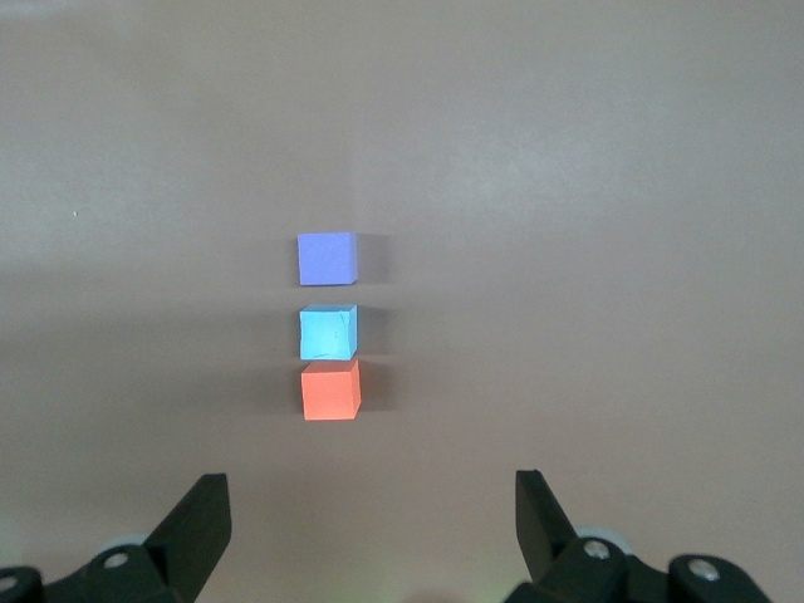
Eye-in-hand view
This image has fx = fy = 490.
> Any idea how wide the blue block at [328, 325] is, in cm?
6.7 cm.
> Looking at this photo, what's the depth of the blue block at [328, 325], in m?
0.577 m.
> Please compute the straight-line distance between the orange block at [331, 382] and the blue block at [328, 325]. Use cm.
7.0 cm.
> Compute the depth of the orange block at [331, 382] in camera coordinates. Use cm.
59.0 cm.
